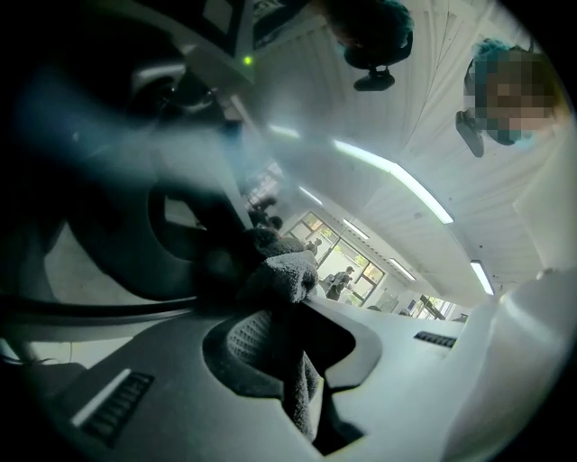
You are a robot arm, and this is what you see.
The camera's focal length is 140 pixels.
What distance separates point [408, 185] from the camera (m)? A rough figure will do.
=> Depth: 1.35 m.
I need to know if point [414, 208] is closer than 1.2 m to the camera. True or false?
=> false
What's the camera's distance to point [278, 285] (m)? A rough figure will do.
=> It's 0.10 m away.
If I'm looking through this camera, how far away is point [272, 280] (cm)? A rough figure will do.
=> Somewhere near 10 cm.
